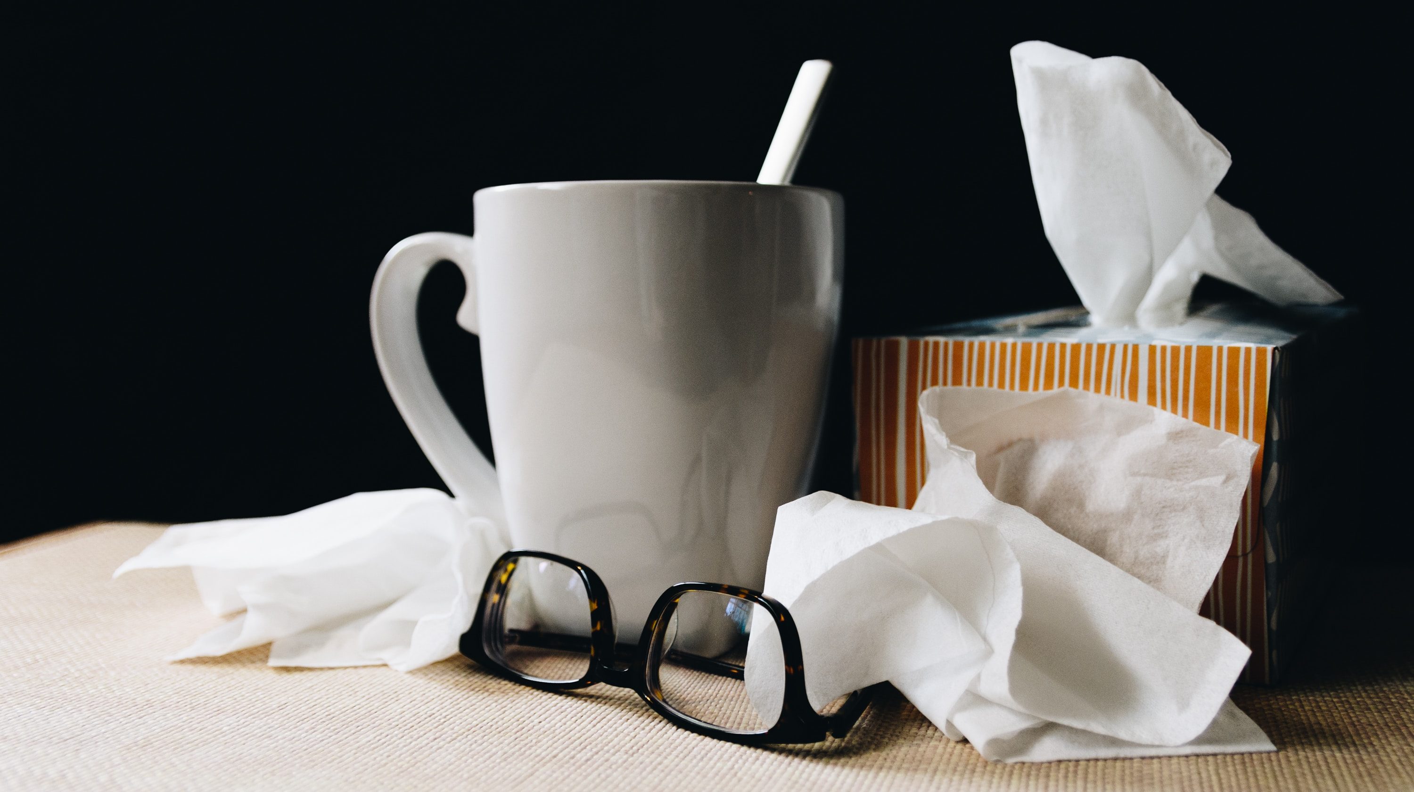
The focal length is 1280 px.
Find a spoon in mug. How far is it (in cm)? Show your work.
Location: (795, 123)
Edges: (771, 183), (820, 61)
Apparent size = sqrt((820 - 771)^2 + (183 - 61)^2) = 131 px
Actual size ≈ 3.7 cm
Distance from the camera = focal length * actual size / apparent size = 1280 * 3.7 / 131 = 36.2 cm
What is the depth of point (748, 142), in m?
0.458
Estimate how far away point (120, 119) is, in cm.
49.1
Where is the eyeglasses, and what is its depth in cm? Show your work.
Location: (668, 655)
Edges: (481, 604), (866, 706)
Apparent size = sqrt((866 - 481)^2 + (706 - 604)^2) = 398 px
Actual size ≈ 9.9 cm
Distance from the camera = focal length * actual size / apparent size = 1280 * 9.9 / 398 = 31.8 cm
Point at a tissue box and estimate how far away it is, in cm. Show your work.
Location: (1171, 376)
Edges: (853, 347), (1353, 478)
Apparent size = sqrt((1353 - 853)^2 + (478 - 347)^2) = 517 px
Actual size ≈ 13.2 cm
Distance from the camera = focal length * actual size / apparent size = 1280 * 13.2 / 517 = 32.7 cm
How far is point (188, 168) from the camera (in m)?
0.493
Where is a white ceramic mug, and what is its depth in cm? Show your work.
Location: (631, 368)
Edges: (381, 364), (826, 372)
Apparent size = sqrt((826 - 381)^2 + (372 - 364)^2) = 445 px
Actual size ≈ 11.6 cm
Distance from the camera = focal length * actual size / apparent size = 1280 * 11.6 / 445 = 33.4 cm
